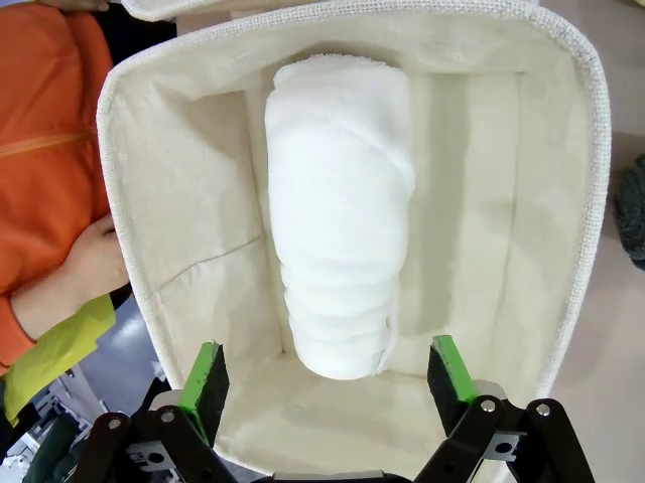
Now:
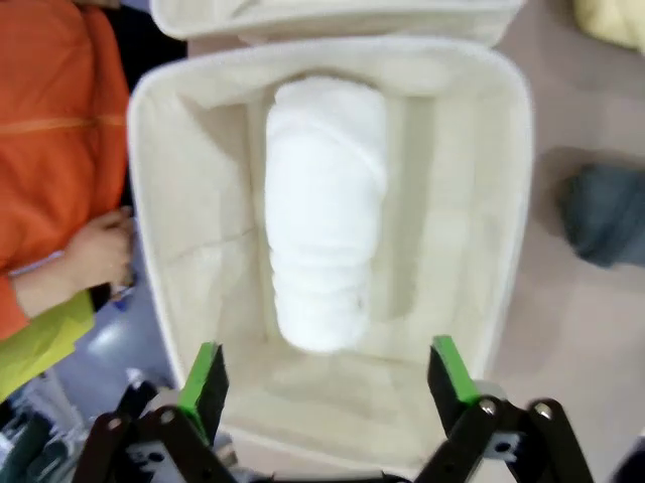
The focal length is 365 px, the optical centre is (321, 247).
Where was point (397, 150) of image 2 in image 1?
[426, 139]
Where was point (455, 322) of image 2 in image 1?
[495, 334]
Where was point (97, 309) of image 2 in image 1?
[116, 306]
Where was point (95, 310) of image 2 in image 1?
[114, 307]
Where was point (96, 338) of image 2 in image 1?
[120, 331]
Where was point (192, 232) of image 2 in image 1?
[188, 247]
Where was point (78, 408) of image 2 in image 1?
[104, 403]
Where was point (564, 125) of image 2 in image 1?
[618, 107]
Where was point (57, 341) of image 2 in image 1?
[78, 341]
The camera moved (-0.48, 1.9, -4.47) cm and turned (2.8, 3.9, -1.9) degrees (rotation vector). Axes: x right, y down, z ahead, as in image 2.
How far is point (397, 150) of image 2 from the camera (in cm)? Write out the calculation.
Same point in image 1: (426, 139)
Lens distortion: too large to triangulate
Depth ≈ 28.0 cm
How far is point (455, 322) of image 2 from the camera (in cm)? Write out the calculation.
Same point in image 1: (495, 334)
Lens distortion: too large to triangulate
Depth ≈ 31.8 cm
